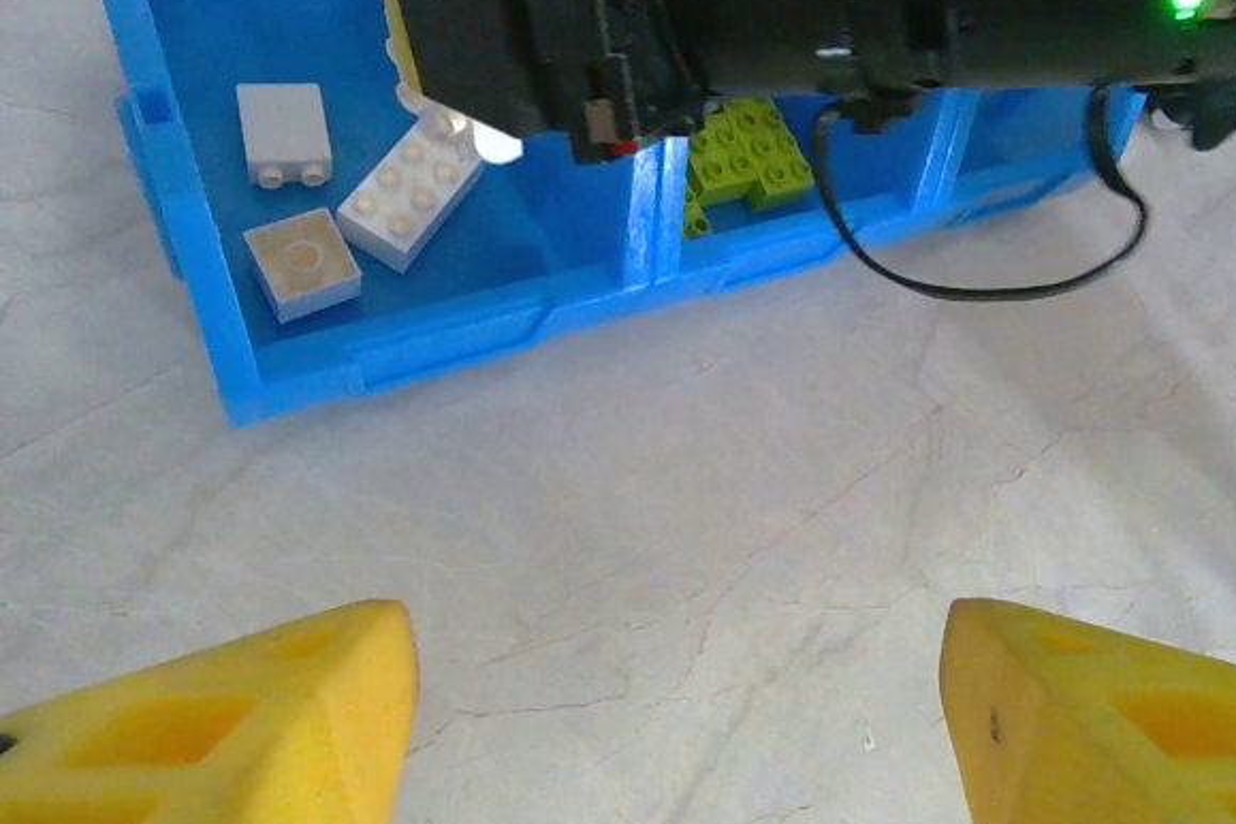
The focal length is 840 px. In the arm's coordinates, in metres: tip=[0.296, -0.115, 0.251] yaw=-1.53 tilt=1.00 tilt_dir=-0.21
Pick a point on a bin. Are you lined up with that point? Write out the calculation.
Bin: pixel (428, 351)
Going straight down, the gripper lands at: (436, 737)
Gap right in the image ≈ -0.022 m
Gap up in the image ≈ 0.121 m
Image right, in the arm's axes = (cos(yaw), sin(yaw)) = (cos(-1.53), sin(-1.53)) = (0.041, -0.999)
Image up, in the arm's axes = (-sin(yaw), cos(yaw)) = (0.999, 0.041)
Move = gap right · image right + gap up · image up = -0.022 · (0.041, -0.999) + 0.121 · (0.999, 0.041) = (0.120, 0.027) m
New position = tip + move = (0.296, -0.115) + (0.120, 0.027) = (0.416, -0.088) m
Distance to move = √(0.120² + 0.027²) = 0.123 m
Lined up (within 0.02 m)? 0.123 ≥ 0.02, so no
